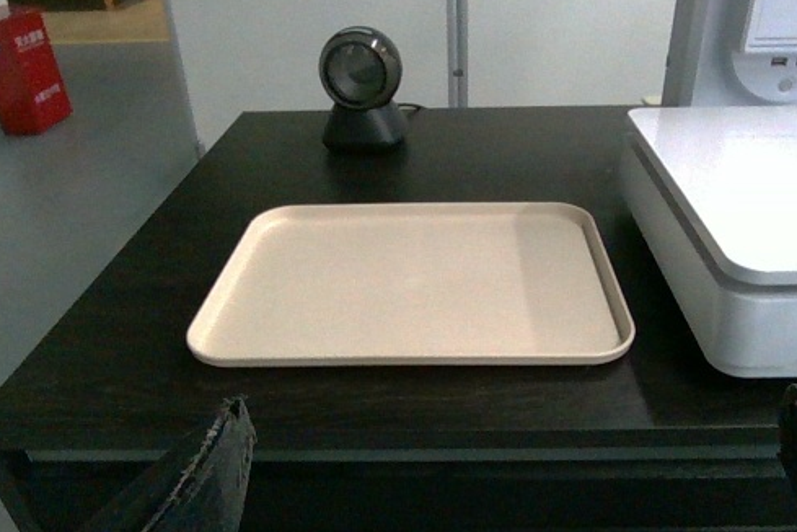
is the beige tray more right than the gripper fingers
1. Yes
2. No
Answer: 2
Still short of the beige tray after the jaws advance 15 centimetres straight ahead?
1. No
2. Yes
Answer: 2
